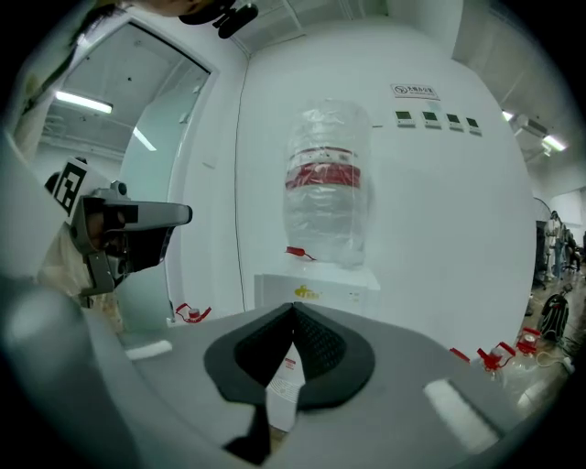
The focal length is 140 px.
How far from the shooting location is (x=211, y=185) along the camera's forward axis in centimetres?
90.7

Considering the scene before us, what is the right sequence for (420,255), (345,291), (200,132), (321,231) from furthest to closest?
1. (200,132)
2. (420,255)
3. (321,231)
4. (345,291)

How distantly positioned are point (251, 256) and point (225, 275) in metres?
0.275

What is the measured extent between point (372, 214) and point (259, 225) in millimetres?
550

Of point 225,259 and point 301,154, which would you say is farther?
point 225,259

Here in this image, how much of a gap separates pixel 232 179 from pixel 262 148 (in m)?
0.286

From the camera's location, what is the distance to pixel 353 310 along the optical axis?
25.8cm

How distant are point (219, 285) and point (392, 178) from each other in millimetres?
1178

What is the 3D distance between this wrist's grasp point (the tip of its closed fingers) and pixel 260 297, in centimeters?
28.5

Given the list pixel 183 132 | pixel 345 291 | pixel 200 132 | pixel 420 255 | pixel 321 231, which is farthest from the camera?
pixel 200 132

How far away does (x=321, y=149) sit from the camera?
332mm

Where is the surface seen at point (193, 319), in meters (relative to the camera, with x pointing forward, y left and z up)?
(0.609, 0.564, -0.490)

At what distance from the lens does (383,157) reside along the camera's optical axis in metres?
0.491

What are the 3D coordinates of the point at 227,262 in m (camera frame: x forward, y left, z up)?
(0.837, 0.423, -0.191)

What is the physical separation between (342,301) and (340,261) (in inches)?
4.30

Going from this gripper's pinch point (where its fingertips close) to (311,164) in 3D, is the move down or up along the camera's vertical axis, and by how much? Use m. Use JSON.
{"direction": "up", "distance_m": 0.235}

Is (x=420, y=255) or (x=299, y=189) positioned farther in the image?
(x=420, y=255)

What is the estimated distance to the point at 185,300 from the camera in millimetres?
715

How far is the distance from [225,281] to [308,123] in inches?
37.90

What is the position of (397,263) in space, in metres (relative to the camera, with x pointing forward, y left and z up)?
(0.461, -0.414, -0.119)

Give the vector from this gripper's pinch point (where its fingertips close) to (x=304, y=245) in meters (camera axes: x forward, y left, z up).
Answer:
(0.268, -0.039, 0.018)

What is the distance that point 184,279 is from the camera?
2.401ft

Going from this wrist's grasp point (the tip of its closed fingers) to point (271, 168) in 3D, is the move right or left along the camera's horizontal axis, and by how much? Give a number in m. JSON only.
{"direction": "left", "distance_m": 0.110}

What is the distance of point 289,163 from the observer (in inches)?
15.33

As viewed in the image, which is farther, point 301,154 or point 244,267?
point 244,267

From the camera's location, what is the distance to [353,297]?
0.860ft

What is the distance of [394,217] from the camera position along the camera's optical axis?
47.5cm
